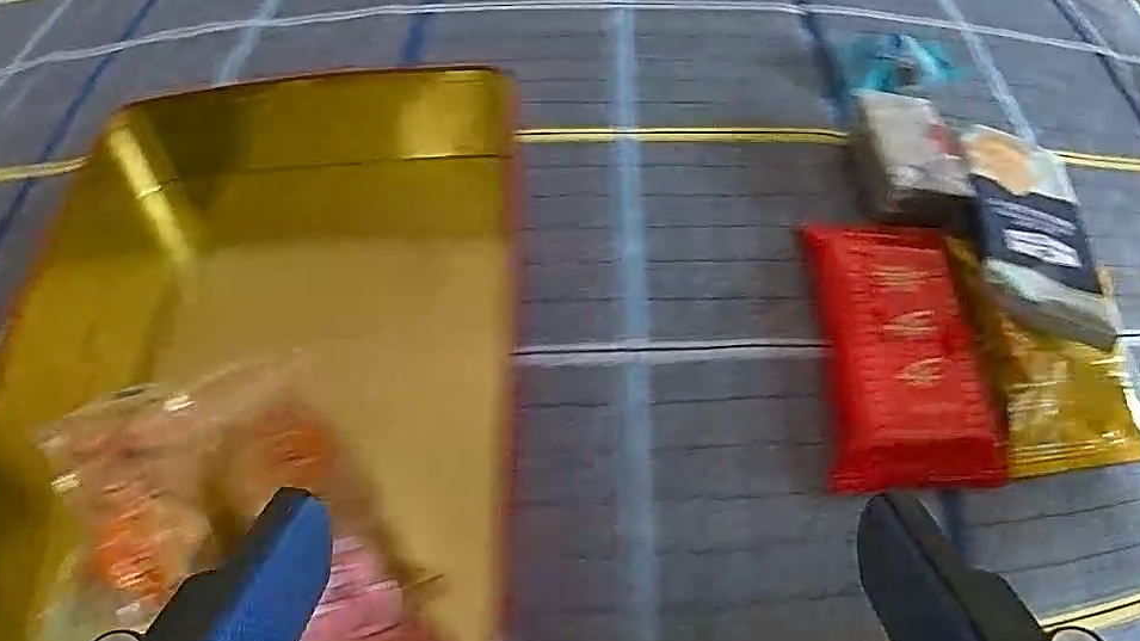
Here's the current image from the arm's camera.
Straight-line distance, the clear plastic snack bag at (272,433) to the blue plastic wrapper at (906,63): 0.31 metres.
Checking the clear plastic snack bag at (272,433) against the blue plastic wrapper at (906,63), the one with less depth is the clear plastic snack bag.
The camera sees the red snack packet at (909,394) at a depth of 0.22 metres.
